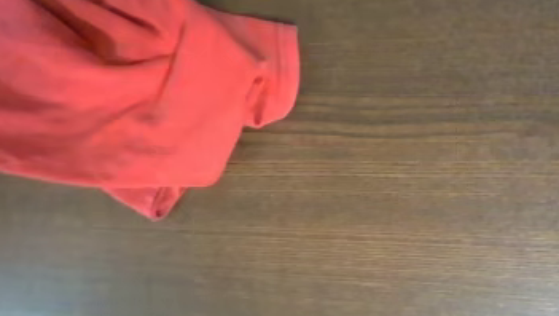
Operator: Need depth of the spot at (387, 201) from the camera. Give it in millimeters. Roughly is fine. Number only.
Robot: 360
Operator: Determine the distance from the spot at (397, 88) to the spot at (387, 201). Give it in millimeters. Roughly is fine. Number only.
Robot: 80
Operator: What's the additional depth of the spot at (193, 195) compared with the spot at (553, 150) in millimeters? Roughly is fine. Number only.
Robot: 61
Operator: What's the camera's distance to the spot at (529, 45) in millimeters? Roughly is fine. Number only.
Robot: 343
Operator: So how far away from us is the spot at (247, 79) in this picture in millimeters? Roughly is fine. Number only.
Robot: 374
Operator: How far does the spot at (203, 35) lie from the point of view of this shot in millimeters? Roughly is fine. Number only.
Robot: 376
